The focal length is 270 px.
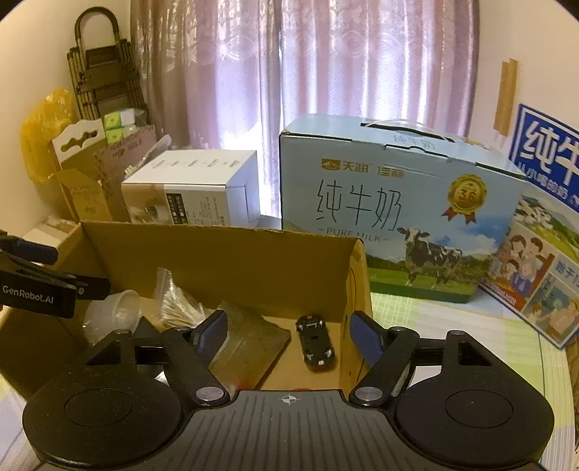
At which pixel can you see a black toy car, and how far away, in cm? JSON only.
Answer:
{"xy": [315, 342], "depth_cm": 27.2}

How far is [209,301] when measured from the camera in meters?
0.316

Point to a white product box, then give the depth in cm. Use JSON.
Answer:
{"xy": [195, 195], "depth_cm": 32.4}

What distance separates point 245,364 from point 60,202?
1517 millimetres

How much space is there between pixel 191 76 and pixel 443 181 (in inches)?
56.90

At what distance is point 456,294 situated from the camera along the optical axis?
0.314 metres

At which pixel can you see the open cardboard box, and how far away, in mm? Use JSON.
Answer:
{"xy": [216, 249], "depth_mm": 261}

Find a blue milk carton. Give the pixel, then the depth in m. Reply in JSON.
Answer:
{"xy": [394, 214], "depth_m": 0.270}

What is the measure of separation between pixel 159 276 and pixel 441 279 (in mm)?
346

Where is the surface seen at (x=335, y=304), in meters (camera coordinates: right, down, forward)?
(0.050, 0.059, 0.290)

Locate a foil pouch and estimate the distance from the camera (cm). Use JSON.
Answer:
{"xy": [250, 337], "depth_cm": 26.2}

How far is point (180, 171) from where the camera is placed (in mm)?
350

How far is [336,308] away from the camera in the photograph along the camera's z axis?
29.3 centimetres

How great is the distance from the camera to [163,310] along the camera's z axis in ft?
0.964

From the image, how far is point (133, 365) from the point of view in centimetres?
6.4

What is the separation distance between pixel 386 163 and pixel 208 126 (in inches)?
53.01

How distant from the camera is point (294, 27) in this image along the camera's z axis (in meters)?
0.864

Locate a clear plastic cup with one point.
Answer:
(112, 319)

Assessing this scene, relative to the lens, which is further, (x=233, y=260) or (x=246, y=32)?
(x=246, y=32)

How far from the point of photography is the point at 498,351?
25.6 cm

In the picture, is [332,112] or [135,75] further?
[135,75]

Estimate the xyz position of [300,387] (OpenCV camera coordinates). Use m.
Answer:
(0.011, 0.139, 0.251)

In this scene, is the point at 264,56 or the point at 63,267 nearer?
the point at 63,267
